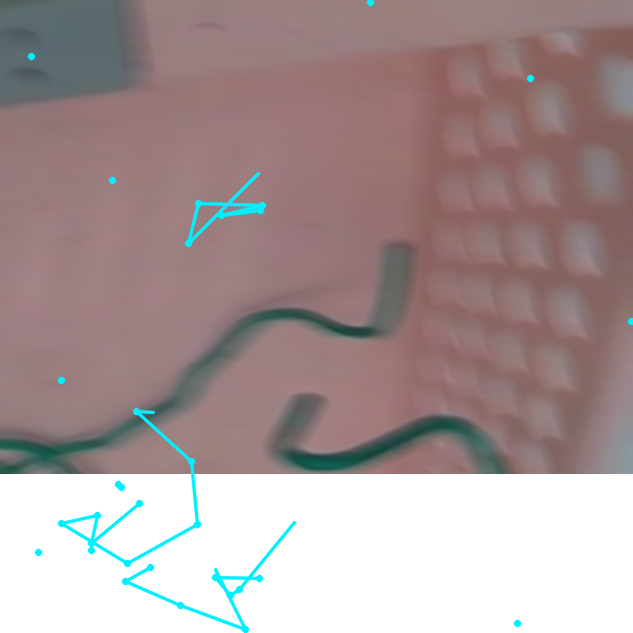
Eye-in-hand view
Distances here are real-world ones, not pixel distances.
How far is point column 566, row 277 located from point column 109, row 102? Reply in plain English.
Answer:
About 0.096 meters, straight-line.
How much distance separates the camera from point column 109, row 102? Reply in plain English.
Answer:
That's 0.187 meters.
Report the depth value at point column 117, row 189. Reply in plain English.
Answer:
0.203 meters or so.
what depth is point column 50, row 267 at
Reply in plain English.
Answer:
The camera is 0.215 meters from point column 50, row 267.
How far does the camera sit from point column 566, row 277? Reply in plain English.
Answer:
That's 0.148 meters.
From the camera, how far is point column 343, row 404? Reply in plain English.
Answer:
I'd say 0.276 meters.
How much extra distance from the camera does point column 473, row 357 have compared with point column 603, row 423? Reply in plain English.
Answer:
Estimated 0.050 meters.
